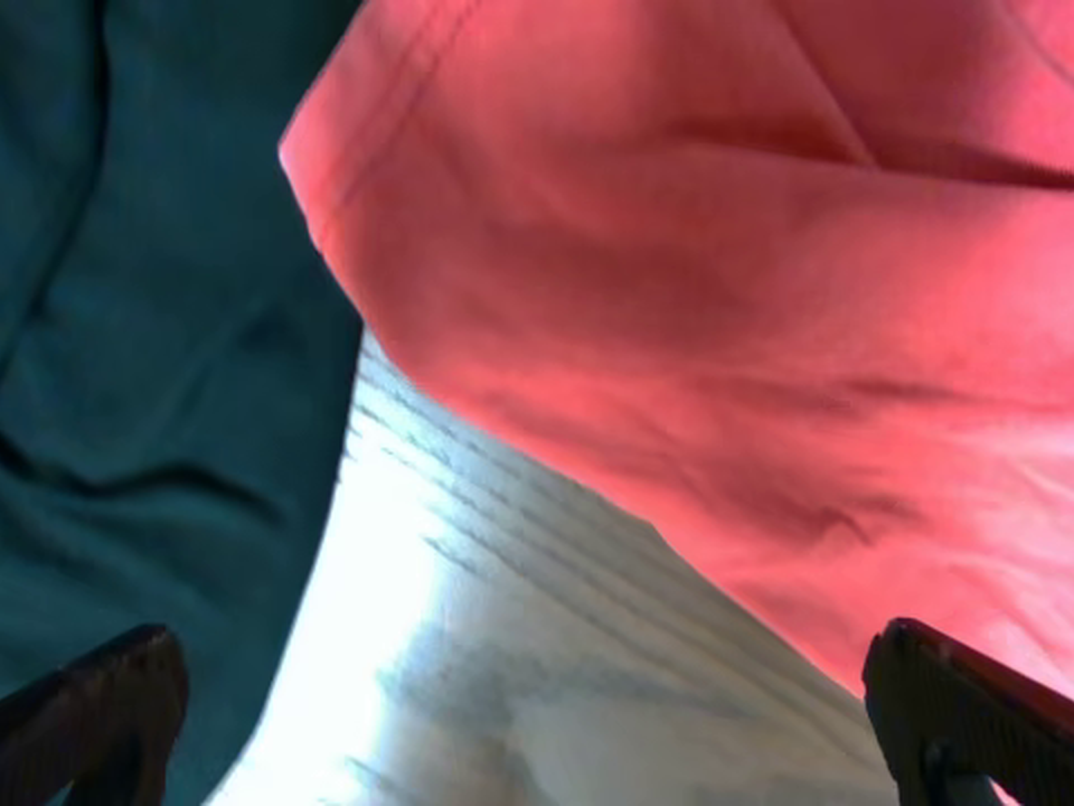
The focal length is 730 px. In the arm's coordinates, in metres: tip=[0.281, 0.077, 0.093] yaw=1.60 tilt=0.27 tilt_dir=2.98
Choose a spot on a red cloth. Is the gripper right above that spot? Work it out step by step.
Red cloth: pixel (795, 254)
Going straight down, the gripper lands at: (506, 453)
Offset right in the image ≈ 0.076 m
Offset up in the image ≈ 0.054 m
Image right, in the arm's axes = (cos(yaw), sin(yaw)) = (cos(1.60), sin(1.60)) = (-0.029, 1.000)
Image up, in the arm's axes = (-sin(yaw), cos(yaw)) = (-1.000, -0.029)
Move = offset right × image right + offset up × image up = 0.076 × (-0.029, 1.000) + 0.054 × (-1.000, -0.029) = (-0.056, 0.074) m
Goal = tip + move = (0.281, 0.077) + (-0.056, 0.074) = (0.225, 0.151) m
Length of the move = √((-0.056)² + 0.074²) = 0.093 m
Lined up (within 0.02 m)? 0.093 ≥ 0.02, so no
